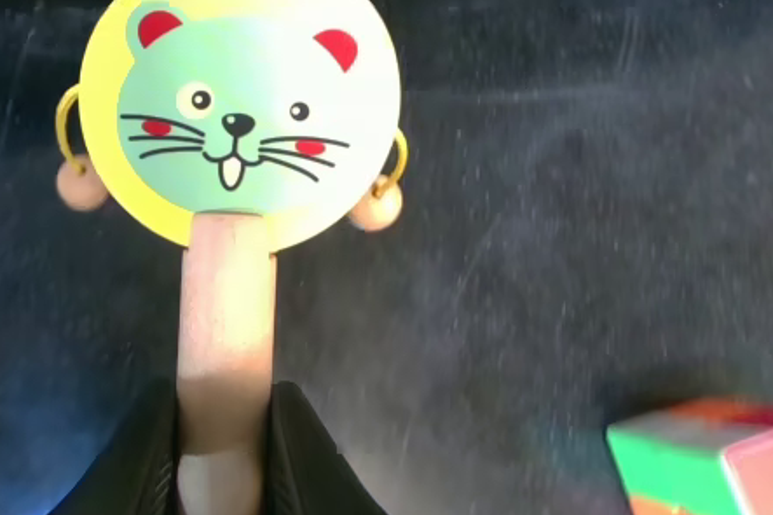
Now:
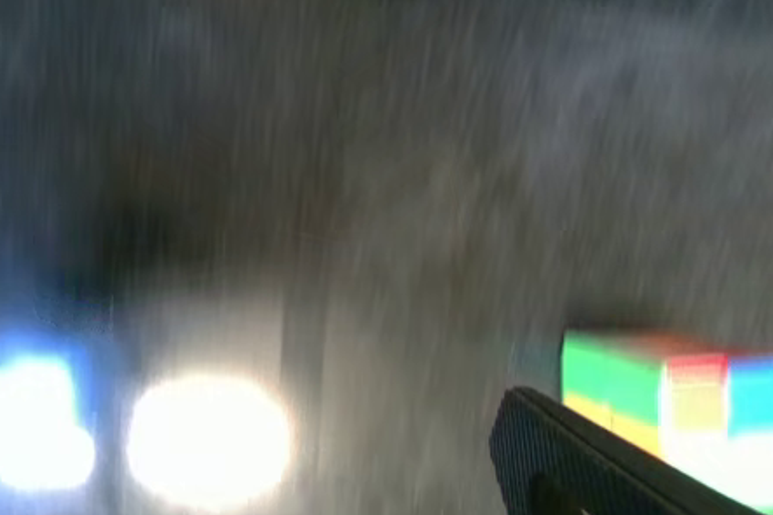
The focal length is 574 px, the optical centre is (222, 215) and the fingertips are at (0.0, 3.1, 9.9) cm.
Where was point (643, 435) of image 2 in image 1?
out of view
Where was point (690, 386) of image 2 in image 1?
[759, 472]
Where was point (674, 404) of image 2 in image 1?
[752, 499]
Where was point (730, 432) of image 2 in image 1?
out of view
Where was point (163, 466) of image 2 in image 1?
out of view
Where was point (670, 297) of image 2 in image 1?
[700, 354]
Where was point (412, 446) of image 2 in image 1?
out of view
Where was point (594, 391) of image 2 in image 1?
[661, 494]
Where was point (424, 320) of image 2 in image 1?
[451, 444]
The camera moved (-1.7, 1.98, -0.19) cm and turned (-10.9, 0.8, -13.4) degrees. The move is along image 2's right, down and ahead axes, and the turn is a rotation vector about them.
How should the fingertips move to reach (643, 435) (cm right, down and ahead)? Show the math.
Match in image 1: out of view, so can't triangulate
Depth by eye ~ 20.8 cm
Right of the camera ~ 15.4 cm
Down from the camera ~ 8.1 cm
Offset = (right, down, depth) - fingertips = (15.4, 8.1, 20.8) - (0.0, 3.1, 9.9) = (15.4, 5.0, 10.9) cm
Between the fingers? no
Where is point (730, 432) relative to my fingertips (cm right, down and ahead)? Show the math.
Match in image 1: out of view, so can't triangulate
Depth by eye ~ 20.2 cm
Right of the camera ~ 18.1 cm
Down from the camera ~ 7.7 cm
Offset = (right, down, depth) - fingertips = (18.1, 7.7, 20.2) - (0.0, 3.1, 9.9) = (18.1, 4.6, 10.3) cm
Between the fingers? no
